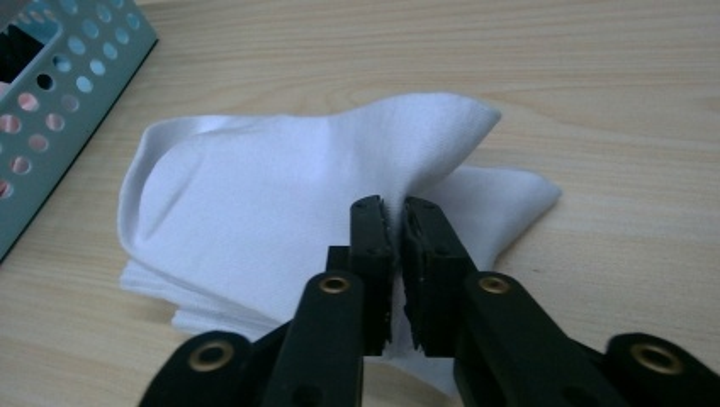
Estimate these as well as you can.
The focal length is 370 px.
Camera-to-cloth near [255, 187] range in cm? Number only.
16.2
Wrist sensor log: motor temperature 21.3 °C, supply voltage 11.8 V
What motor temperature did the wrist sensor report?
The motor temperature was 21.3 °C.
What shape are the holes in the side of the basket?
Round
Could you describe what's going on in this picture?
A black two-fingered gripper is pinching a folded white cloth. The cloth lies on a pale wood-grain surface, and part of a light blue-green basket with holes shows in the upper left corner.
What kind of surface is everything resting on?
A light wood-grain surface
